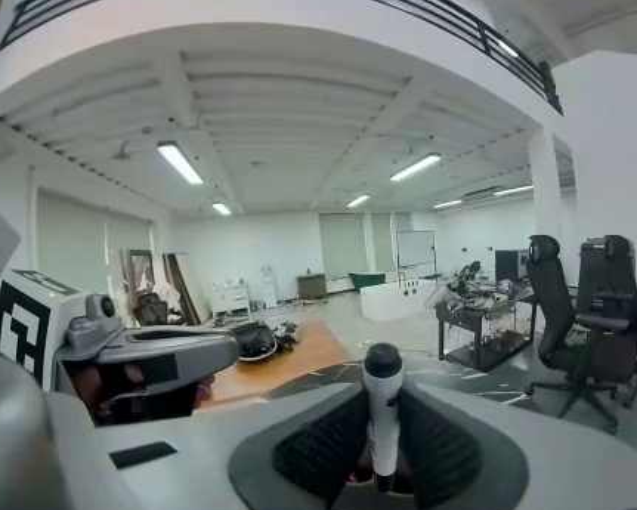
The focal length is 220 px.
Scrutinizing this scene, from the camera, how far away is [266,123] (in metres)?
2.538

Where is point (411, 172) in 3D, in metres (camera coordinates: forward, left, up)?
(3.347, -1.457, 1.393)

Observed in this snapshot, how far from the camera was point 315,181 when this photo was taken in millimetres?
4718

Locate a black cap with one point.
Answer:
(383, 361)

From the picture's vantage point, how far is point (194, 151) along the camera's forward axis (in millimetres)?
2950

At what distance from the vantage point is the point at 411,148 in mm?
3209

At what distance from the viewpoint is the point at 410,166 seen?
3.159 meters

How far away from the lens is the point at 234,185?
4447 millimetres

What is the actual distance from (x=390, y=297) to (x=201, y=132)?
4.009 m

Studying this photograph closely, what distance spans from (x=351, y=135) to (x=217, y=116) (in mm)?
1640

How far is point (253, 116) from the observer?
2.354 m

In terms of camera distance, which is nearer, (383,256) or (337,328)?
(337,328)

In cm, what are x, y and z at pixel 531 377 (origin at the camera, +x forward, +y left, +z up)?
(107.8, -160.9, -97.7)

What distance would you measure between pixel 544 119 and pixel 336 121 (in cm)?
252.3

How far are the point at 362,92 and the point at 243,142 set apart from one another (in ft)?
5.615

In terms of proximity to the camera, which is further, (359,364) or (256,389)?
(256,389)

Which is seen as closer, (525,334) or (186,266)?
(525,334)

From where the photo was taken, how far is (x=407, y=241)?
5.655 m
